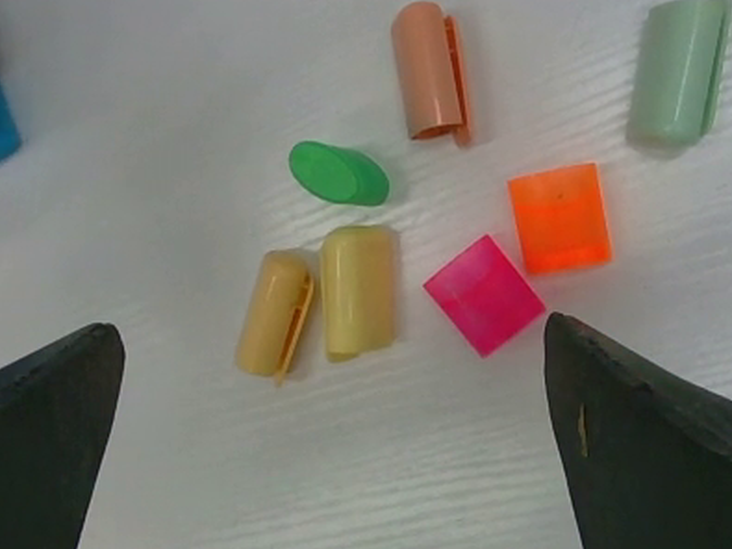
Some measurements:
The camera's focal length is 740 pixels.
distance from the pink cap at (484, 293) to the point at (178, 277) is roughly 11.6 cm
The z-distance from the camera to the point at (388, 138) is 24.6 cm.
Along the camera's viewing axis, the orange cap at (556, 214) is 22.0 cm out.
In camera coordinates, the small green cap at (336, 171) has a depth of 22.1 cm.
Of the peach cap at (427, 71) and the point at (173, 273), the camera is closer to the peach cap at (427, 71).
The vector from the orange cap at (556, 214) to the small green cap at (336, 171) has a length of 6.7 cm.
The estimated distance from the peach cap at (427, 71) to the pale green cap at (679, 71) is 7.1 cm.
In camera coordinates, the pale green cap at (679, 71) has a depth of 20.1 cm.
